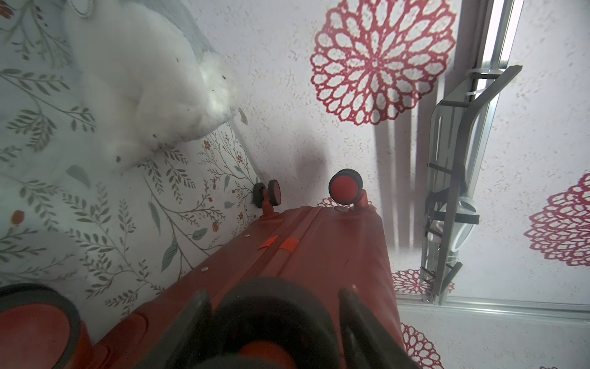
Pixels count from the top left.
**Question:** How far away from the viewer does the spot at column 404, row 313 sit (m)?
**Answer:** I'd say 0.769 m.

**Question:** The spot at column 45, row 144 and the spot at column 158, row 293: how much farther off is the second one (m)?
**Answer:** Looks like 0.058 m.

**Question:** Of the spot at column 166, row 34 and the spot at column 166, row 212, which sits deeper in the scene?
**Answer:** The spot at column 166, row 212 is more distant.

